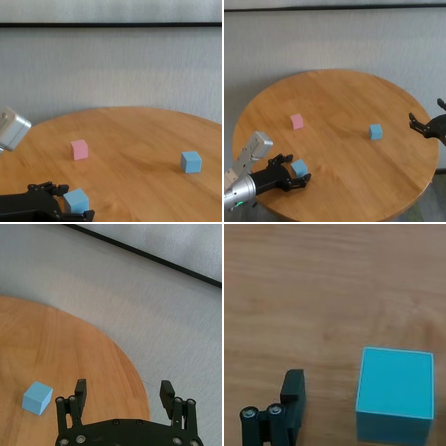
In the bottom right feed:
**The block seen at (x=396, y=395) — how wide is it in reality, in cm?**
3 cm

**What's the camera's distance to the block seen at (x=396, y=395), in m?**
0.15 m

